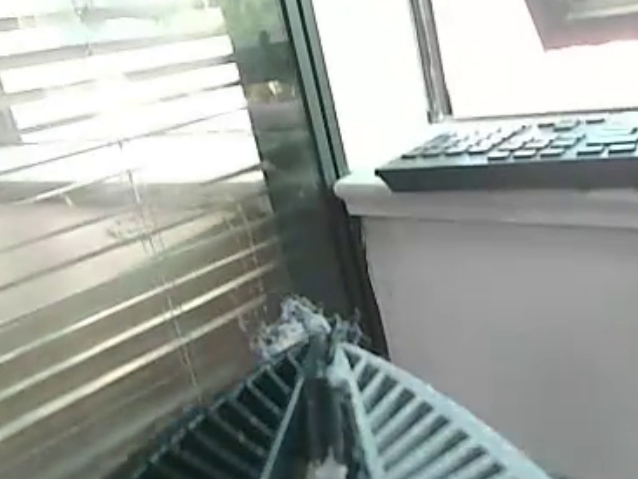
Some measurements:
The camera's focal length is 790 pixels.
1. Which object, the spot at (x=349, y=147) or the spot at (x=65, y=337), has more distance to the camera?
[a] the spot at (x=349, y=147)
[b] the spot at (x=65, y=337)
[a] the spot at (x=349, y=147)
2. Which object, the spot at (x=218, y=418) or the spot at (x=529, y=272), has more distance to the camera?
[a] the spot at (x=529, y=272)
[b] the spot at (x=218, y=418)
[a] the spot at (x=529, y=272)
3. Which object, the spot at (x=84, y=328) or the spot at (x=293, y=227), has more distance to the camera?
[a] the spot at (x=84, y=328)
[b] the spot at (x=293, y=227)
[b] the spot at (x=293, y=227)
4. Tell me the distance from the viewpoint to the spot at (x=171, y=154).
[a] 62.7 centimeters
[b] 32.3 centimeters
[a] 62.7 centimeters
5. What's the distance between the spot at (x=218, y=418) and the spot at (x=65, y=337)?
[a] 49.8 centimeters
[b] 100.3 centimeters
[a] 49.8 centimeters
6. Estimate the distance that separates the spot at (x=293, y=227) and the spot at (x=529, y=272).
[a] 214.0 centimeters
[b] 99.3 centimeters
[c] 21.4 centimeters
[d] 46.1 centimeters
[c] 21.4 centimeters
